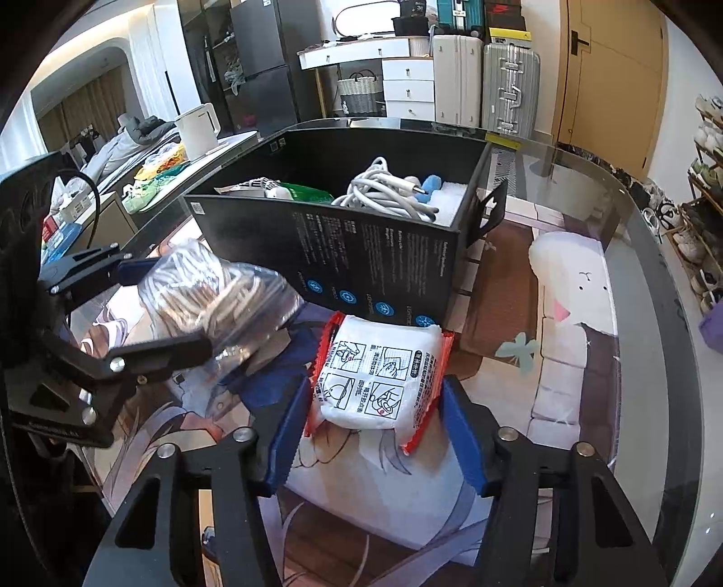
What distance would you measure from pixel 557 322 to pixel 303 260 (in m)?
0.155

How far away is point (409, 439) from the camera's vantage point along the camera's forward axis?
0.343 feet

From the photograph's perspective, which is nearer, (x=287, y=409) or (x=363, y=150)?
(x=287, y=409)

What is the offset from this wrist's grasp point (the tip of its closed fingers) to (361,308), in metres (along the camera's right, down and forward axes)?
(-0.008, -0.039, 0.020)

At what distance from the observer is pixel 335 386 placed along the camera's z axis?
11.3cm

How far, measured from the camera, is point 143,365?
0.293 feet

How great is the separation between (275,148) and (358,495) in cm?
25.4

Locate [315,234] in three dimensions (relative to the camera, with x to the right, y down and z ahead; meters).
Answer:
(-0.027, -0.035, 0.118)

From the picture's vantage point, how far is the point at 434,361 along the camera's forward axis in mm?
118

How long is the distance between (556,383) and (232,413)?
0.579 feet

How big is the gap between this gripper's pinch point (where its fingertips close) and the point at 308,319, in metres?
0.063

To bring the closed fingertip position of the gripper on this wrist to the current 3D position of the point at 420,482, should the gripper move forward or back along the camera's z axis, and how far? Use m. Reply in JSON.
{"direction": "back", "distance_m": 0.025}

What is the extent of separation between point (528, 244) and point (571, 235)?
0.059m

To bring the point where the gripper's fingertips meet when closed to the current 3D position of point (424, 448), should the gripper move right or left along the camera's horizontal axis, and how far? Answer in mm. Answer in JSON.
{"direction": "right", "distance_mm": 22}

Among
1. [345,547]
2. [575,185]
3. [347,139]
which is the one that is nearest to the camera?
[345,547]

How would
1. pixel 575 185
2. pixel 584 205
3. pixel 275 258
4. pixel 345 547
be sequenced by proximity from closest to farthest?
pixel 345 547 < pixel 275 258 < pixel 584 205 < pixel 575 185

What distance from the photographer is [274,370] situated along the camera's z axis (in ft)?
0.473

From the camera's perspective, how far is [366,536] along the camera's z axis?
90 mm

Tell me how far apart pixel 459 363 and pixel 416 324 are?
3.1cm

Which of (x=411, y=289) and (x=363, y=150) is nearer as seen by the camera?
(x=411, y=289)

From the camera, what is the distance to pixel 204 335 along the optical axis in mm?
113

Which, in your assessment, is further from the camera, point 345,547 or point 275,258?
point 275,258

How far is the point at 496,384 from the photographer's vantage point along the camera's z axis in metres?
0.129

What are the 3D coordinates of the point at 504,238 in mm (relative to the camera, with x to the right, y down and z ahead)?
(102, -59, 198)

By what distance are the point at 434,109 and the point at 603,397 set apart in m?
1.943

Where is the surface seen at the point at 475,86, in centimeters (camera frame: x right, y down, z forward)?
(61.1, -138.0, 118.9)

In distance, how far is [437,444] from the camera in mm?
114
